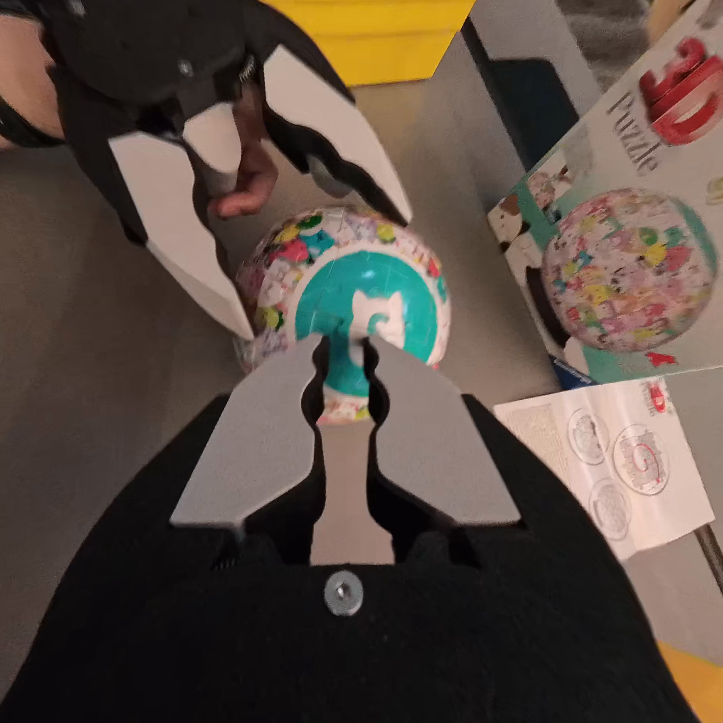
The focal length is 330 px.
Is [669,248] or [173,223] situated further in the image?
[669,248]

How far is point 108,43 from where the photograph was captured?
0.124 m

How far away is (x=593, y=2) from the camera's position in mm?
1893

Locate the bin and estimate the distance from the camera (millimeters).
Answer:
(363,17), 273 millimeters

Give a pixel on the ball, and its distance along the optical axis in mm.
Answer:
[351, 294], 145 mm

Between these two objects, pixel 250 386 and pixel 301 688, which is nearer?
pixel 301 688

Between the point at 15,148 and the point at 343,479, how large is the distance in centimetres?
34.8

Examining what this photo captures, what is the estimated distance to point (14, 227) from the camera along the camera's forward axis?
0.229 m

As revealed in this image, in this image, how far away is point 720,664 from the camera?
1.005 feet

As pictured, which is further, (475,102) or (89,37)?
(475,102)

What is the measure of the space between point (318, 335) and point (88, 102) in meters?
0.127

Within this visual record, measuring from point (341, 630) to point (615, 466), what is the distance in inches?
14.35

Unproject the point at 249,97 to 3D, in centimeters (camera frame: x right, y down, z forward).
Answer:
(-5.6, -13.0, 16.3)

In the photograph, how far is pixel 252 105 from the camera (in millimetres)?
168

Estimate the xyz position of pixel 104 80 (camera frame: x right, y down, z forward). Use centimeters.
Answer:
(-9.8, -10.6, 12.3)

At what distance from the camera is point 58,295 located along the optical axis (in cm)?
22.7

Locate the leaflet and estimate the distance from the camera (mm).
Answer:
[615, 458], 320 mm

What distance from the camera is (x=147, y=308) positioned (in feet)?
0.790

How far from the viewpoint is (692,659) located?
0.849ft

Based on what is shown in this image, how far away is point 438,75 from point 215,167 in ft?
1.150
